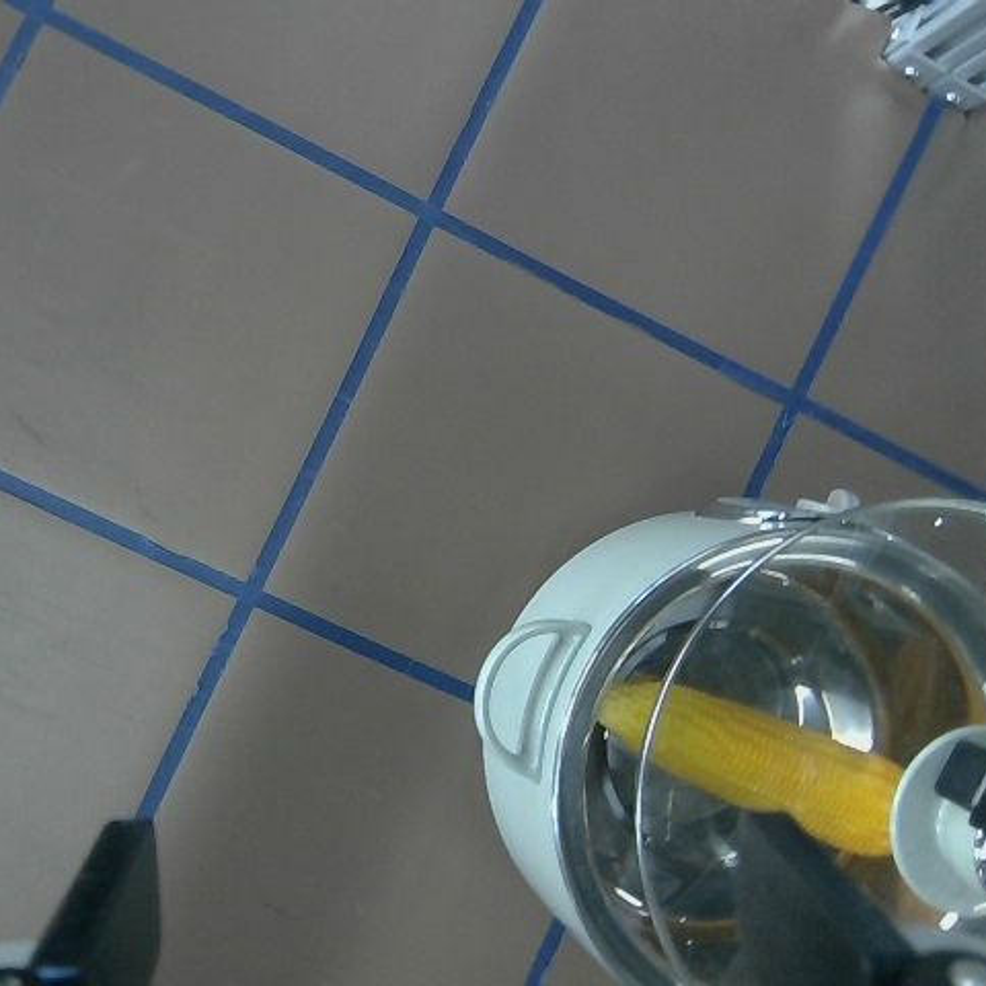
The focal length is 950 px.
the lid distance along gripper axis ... 30.7 centimeters
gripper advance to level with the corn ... 29.4 centimeters
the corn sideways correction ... right: 17.6 centimeters
